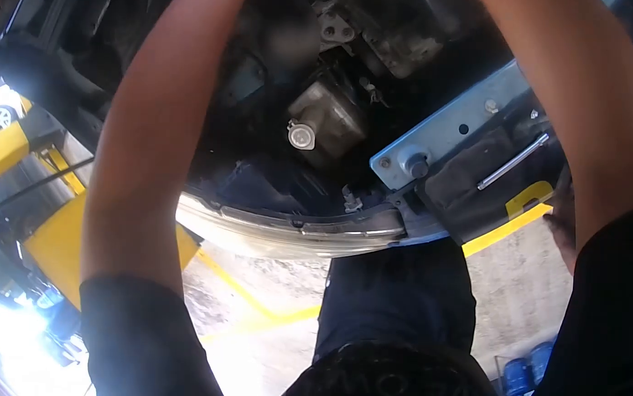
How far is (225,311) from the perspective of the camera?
7.371 ft

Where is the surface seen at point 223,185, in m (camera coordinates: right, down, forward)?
(-0.147, -0.019, 0.429)

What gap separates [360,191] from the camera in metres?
0.546

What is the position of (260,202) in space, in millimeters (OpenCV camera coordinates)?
(-87, 6, 430)

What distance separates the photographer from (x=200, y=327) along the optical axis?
2545mm

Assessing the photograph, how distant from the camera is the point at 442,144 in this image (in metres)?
0.378

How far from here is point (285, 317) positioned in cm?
210.9

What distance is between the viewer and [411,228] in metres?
0.472

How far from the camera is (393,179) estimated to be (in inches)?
16.86

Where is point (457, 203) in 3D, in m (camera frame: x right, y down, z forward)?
(0.231, 0.008, 0.419)

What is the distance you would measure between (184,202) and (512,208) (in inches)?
21.22

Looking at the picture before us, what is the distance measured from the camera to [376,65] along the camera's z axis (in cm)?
48.8

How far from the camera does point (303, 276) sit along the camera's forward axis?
179.5cm
